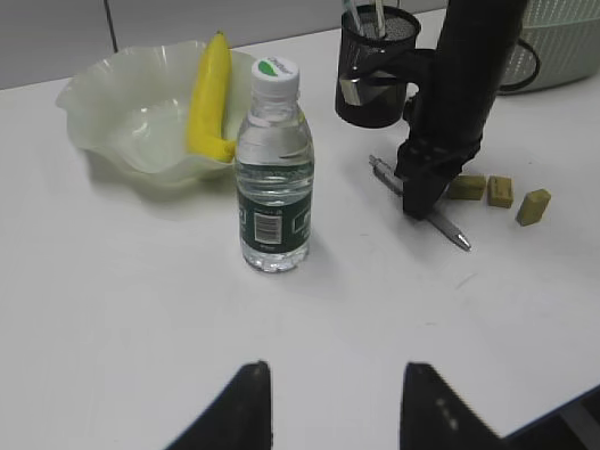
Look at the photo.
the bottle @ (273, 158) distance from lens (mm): 385
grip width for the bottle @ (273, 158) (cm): 5.5
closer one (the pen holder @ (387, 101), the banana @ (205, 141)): banana
